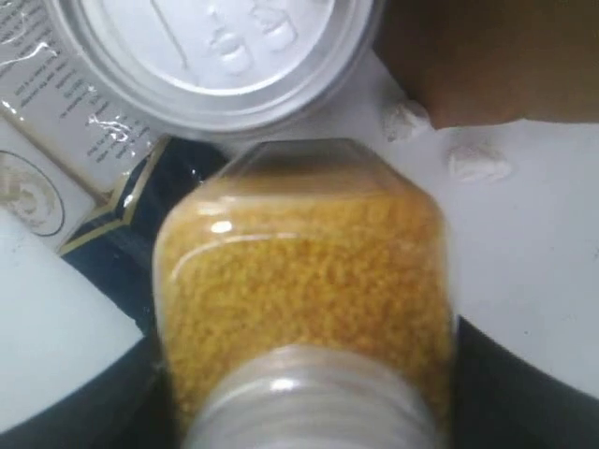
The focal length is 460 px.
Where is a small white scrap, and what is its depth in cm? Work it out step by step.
Position in the image: (473, 164)
Edges: (448, 163), (508, 163)
Apparent span = 508 - 448 = 60 px
Real span ≈ 3.1 cm
Depth = focal length * real span / apparent span = 460 * 3.1 / 60 = 23.8 cm
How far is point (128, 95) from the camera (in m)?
0.104
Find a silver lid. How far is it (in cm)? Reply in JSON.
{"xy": [211, 67], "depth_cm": 10.2}
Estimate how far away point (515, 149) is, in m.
0.235
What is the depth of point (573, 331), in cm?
25.4
